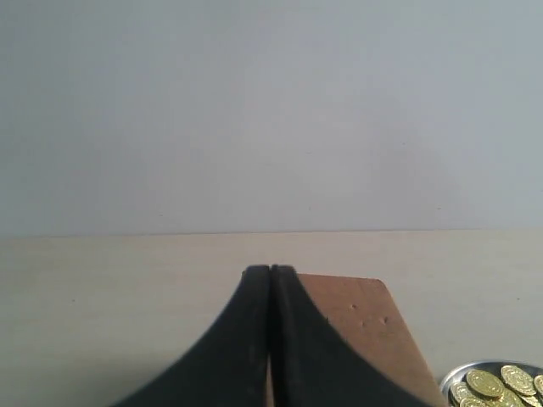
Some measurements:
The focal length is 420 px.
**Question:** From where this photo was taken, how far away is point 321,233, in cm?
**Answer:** Point 321,233 sits about 74 cm away.

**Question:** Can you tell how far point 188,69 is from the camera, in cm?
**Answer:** Approximately 59 cm.

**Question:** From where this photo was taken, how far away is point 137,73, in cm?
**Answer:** The depth is 58 cm.

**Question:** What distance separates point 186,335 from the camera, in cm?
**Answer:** The camera is 46 cm from point 186,335.

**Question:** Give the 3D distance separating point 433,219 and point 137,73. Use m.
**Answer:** That's roughly 0.56 m.

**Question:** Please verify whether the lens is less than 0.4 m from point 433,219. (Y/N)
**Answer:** N

